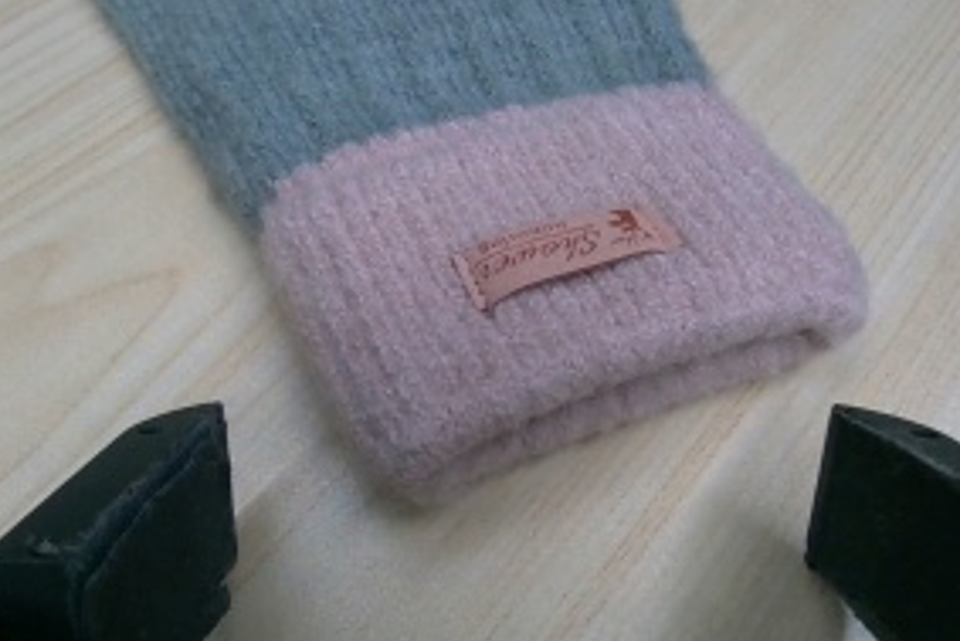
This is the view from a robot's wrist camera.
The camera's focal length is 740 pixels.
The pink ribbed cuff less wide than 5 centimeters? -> No.
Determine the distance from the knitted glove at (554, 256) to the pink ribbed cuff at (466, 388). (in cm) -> About 2.4 centimeters.
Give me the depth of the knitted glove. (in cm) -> About 10.5 centimeters.
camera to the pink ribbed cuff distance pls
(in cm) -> About 9.8 centimeters.
